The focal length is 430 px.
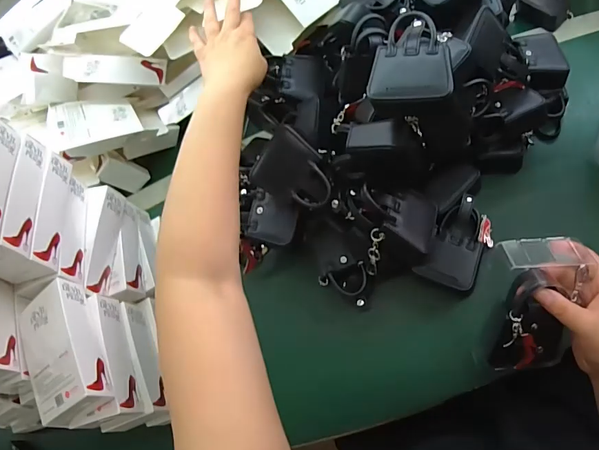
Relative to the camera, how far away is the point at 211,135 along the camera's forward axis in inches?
15.08

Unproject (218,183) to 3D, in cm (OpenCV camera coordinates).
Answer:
(-7.2, -3.6, 37.2)

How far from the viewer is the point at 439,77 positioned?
337mm

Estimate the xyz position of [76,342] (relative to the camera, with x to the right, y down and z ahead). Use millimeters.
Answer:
(-229, 118, 376)

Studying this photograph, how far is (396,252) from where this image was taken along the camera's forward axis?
500mm

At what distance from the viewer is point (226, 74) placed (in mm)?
410

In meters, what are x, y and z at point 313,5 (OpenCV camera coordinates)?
(0.012, -0.300, 0.530)

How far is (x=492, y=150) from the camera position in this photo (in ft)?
1.574

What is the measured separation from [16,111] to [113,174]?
0.756 ft

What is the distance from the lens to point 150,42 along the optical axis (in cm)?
49.7

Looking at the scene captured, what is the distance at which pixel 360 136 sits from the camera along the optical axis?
0.421 meters

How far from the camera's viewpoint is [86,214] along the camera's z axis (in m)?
0.487

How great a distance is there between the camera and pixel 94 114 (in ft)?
1.901
